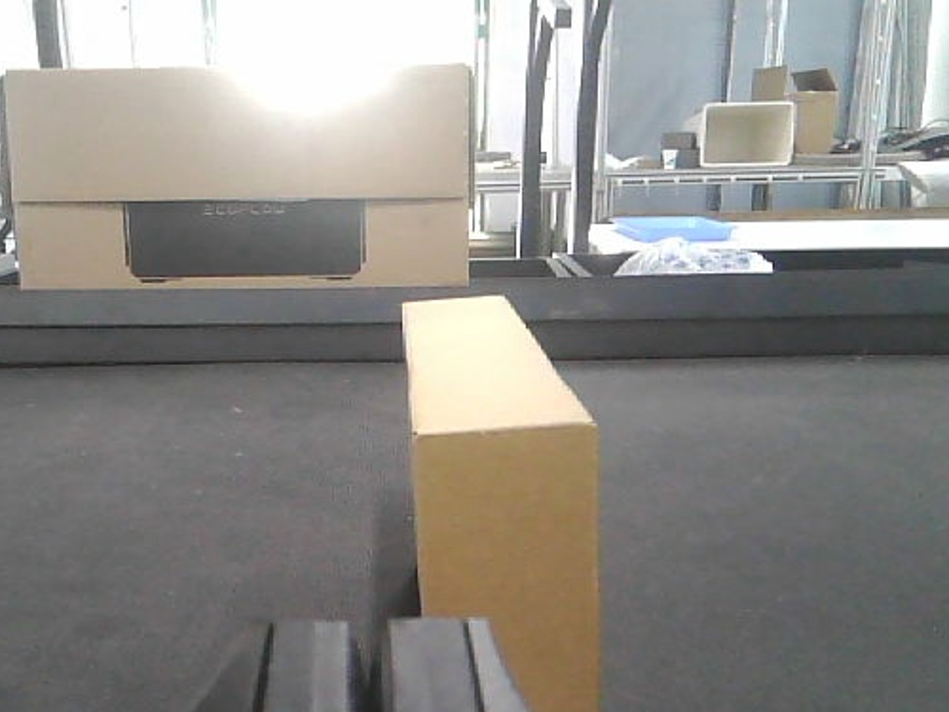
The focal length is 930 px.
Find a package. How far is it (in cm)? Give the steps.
Position in the image: (503, 511)
Opposite edges: (418, 551), (598, 544)
Span in pixels = √((598 - 418)² + (551 - 544)²) = 180 px
Real span ≈ 5.6 cm
Distance from the camera = focal length · real span / span in pixels = 930 · 5.6 / 180 = 28.9 cm
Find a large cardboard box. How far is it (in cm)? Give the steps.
Position in the image: (236, 183)
Opposite edges: (9, 180), (474, 175)
Span in pixels = √((474 - 9)² + (180 - 175)²) = 465 px
Real span ≈ 47.9 cm
Distance from the camera = focal length · real span / span in pixels = 930 · 47.9 / 465 = 95.8 cm
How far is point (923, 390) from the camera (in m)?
0.804
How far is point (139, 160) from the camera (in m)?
0.944
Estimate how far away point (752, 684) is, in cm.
39.4
